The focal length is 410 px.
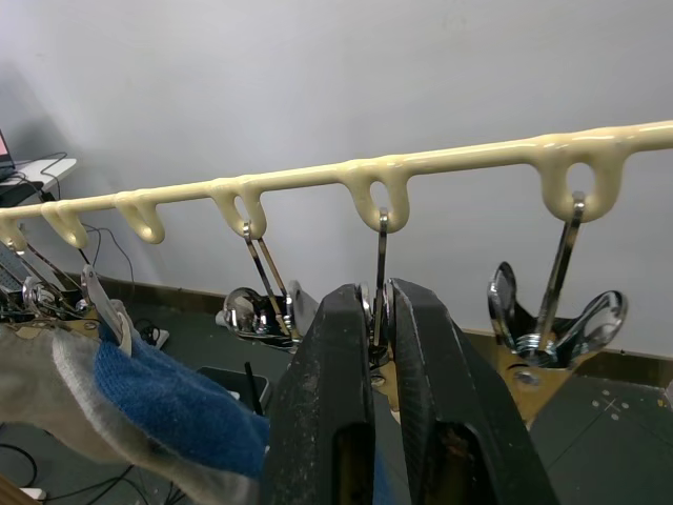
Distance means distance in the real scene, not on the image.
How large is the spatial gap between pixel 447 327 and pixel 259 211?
7.6cm

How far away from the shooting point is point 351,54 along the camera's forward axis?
0.750m

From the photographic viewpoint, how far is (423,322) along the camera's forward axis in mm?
80

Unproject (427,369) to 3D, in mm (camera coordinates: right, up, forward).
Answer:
(15, -20, 68)

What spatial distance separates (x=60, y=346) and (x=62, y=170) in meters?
0.968

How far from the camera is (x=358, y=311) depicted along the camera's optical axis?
85 mm

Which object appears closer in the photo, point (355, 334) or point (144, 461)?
point (355, 334)

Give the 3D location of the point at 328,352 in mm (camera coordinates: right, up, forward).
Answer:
(-2, -18, 72)

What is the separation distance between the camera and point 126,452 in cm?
19.2

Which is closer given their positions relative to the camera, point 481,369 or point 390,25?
point 481,369

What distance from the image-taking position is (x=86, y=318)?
182 mm

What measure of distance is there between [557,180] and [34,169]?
4.002 ft

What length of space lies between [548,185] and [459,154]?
0.025 m

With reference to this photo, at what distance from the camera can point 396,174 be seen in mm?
109

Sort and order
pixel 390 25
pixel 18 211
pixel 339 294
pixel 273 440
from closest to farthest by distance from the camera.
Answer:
pixel 273 440
pixel 339 294
pixel 18 211
pixel 390 25

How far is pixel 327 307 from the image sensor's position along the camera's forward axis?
0.287 ft

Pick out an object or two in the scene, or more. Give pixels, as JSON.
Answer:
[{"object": "metal clip", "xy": [380, 275]}]

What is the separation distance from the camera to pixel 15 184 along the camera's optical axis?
95.1 centimetres
